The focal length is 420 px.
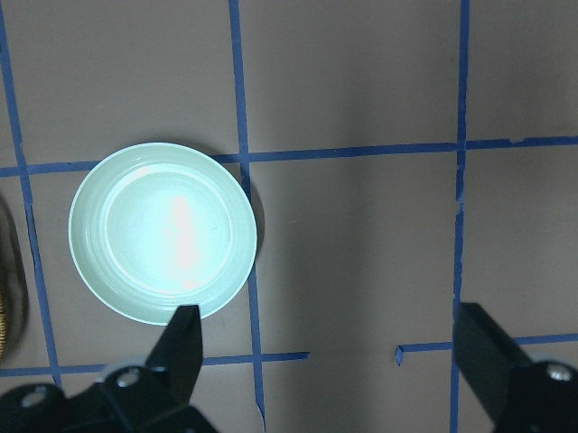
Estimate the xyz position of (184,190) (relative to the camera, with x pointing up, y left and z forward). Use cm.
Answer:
(2.5, 12.0, 45.5)

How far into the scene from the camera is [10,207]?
0.46m

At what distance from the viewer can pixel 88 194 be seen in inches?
17.32

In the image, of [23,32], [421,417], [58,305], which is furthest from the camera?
[421,417]

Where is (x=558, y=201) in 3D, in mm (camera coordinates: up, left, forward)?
(15, -299, 481)

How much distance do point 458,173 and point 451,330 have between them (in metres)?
0.19

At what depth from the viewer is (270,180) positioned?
1.517 feet

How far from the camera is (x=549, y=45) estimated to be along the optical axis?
1.466 ft

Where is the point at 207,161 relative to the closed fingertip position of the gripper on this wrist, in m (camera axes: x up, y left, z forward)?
(0.093, 0.103, 0.275)

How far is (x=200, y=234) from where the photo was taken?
1.528ft

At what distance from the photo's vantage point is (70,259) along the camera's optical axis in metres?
0.47

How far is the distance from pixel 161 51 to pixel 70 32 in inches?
3.61

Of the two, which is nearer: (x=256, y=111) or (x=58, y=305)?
(x=256, y=111)

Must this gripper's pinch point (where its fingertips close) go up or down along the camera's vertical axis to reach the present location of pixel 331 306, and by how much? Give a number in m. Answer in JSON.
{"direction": "down", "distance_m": 0.069}

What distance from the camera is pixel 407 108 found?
45.3cm

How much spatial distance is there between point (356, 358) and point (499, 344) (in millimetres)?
414

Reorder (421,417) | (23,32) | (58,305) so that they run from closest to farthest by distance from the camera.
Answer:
(23,32)
(58,305)
(421,417)

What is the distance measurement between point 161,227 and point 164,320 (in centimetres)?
10.3

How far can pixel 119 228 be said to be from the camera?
0.46 metres

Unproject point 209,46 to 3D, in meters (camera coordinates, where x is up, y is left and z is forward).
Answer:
(0.173, 0.089, 0.434)

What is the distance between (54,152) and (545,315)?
0.59 meters

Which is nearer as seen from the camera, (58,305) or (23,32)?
(23,32)

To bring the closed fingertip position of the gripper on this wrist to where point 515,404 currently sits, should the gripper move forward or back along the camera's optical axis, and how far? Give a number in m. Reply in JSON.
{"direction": "back", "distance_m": 0.069}

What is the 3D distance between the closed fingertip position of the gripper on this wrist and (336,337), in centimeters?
36.1

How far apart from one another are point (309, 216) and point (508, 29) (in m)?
0.29

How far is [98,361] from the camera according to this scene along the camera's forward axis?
1.630ft
